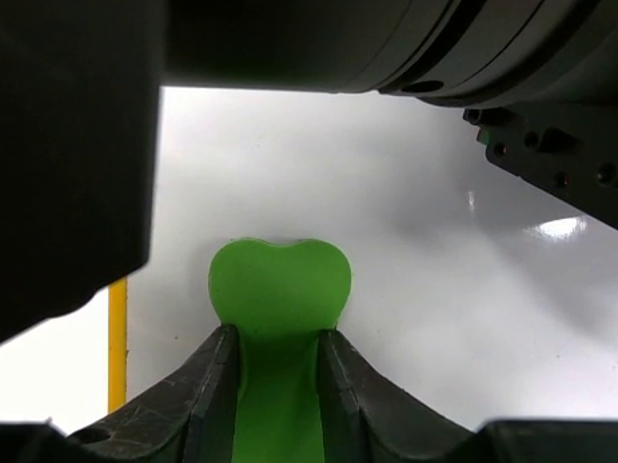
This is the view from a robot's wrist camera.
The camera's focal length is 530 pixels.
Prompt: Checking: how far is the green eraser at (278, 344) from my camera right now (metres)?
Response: 0.139 metres.

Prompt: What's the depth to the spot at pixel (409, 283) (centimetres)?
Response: 17.3 centimetres.

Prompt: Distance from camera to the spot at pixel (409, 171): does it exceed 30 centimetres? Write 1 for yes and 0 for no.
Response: 0

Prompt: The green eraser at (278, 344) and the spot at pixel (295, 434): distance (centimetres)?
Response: 2.6 centimetres.

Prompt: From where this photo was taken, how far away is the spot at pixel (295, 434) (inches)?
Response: 5.5 inches.

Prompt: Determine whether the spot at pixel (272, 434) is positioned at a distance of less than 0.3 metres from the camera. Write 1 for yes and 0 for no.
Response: 1

